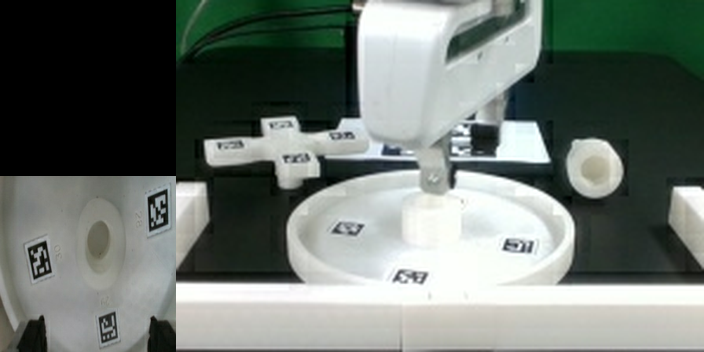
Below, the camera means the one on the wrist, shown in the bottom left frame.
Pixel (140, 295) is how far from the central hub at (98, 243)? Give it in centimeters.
6.0 centimeters.
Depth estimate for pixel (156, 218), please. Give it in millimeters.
128 millimeters.
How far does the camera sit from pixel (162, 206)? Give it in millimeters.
126 millimeters.
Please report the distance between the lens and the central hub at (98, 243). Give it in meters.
0.130 meters.
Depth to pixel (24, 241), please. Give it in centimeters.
12.7 centimeters.
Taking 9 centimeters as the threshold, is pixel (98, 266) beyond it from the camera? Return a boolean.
True
